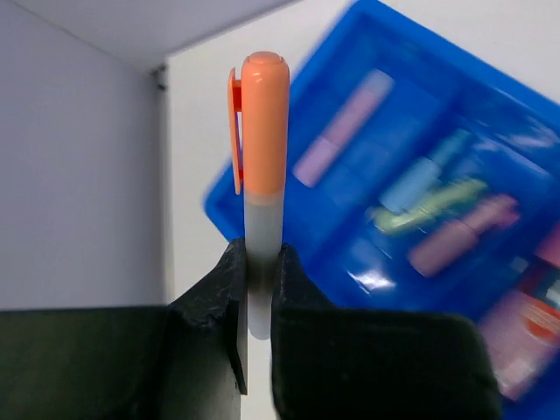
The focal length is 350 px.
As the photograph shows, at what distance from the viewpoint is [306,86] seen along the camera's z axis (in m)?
0.252

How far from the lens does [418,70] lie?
0.831 ft

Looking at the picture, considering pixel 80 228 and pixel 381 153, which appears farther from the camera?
pixel 80 228

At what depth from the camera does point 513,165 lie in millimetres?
251

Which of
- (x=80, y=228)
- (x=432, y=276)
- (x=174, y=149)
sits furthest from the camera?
(x=174, y=149)

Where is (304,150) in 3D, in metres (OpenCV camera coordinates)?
(0.023, -0.058, 0.313)

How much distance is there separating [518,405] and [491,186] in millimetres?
146

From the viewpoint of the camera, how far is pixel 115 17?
0.374 meters

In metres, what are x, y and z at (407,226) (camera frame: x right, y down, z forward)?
(0.100, 0.010, 0.269)

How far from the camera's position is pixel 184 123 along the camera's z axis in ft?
1.362

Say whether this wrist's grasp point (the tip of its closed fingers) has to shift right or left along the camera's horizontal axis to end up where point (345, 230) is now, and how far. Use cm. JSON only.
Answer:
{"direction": "right", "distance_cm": 6.0}

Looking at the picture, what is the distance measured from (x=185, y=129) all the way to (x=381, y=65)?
237 millimetres

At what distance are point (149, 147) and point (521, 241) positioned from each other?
0.432m

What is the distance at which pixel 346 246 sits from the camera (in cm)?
30.2

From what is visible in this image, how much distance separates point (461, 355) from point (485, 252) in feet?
0.859

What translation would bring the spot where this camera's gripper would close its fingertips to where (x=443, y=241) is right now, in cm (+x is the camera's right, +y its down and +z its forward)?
(12.8, 0.5, 10.6)

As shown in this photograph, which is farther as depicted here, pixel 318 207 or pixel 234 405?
pixel 318 207

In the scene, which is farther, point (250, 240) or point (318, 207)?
point (318, 207)

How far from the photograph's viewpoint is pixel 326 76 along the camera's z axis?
26.0cm

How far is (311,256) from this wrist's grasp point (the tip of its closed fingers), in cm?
12.5

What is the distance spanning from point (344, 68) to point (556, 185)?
6.80 inches

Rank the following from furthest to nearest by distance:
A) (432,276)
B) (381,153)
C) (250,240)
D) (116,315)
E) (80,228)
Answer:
(80,228) → (381,153) → (432,276) → (250,240) → (116,315)

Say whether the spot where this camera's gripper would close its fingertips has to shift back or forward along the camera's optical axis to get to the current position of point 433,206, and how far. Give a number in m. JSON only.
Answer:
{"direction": "forward", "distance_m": 0.112}

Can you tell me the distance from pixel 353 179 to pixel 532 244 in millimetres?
142

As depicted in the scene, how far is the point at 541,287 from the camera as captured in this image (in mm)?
209

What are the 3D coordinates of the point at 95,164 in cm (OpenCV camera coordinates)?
(-21.4, -5.7, 39.7)

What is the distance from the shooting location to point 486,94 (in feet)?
0.673
